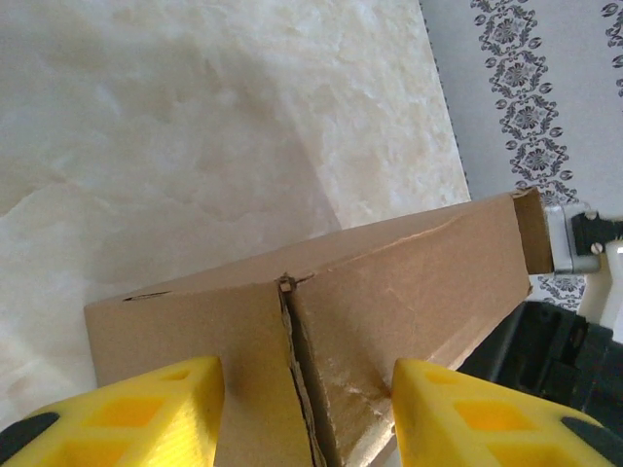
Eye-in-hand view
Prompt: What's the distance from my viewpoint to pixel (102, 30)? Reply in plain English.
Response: Pixel (102, 30) appears at a camera distance of 0.208 m.

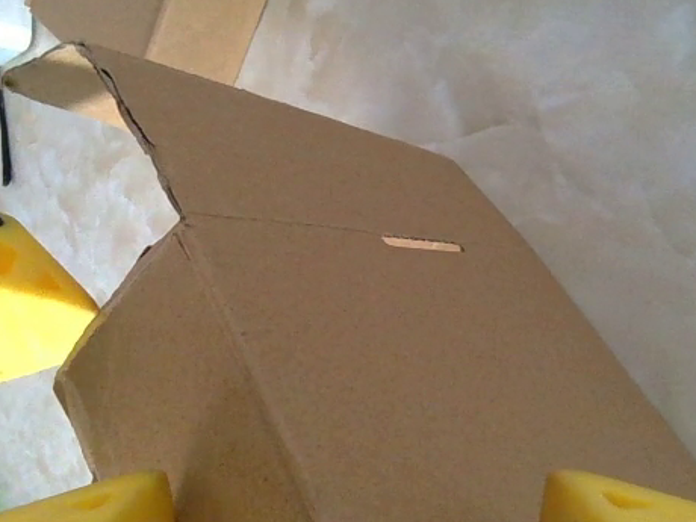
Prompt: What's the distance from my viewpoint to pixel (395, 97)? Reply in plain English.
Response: Pixel (395, 97) appears at a camera distance of 0.256 m.

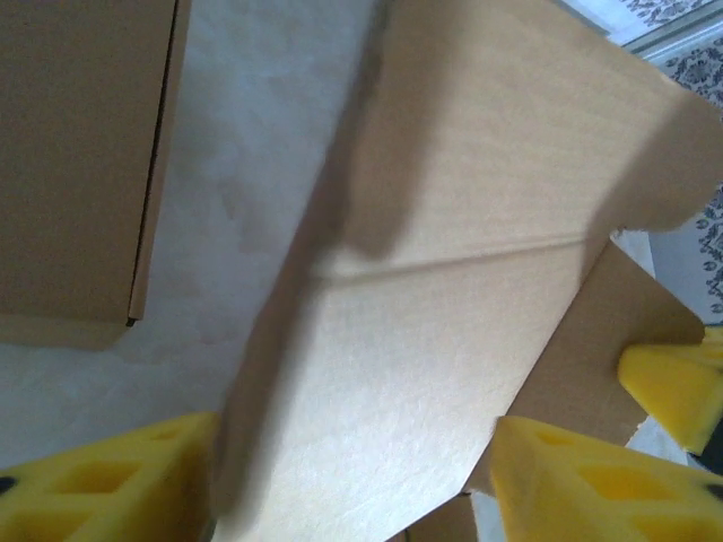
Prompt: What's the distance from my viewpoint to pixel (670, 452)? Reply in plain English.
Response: Pixel (670, 452) appears at a camera distance of 0.545 m.

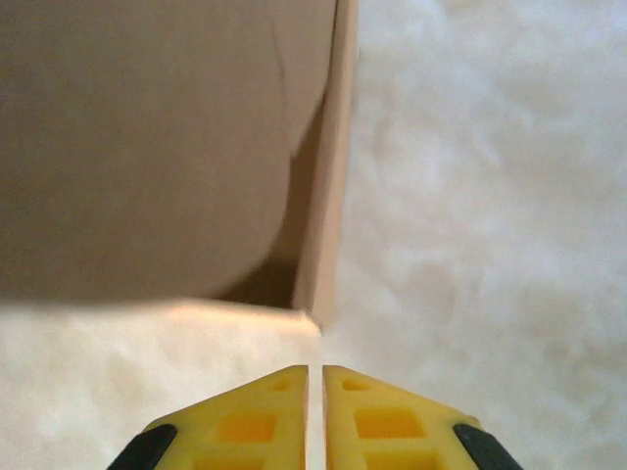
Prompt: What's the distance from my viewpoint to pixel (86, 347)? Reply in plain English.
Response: Pixel (86, 347) appears at a camera distance of 0.159 m.

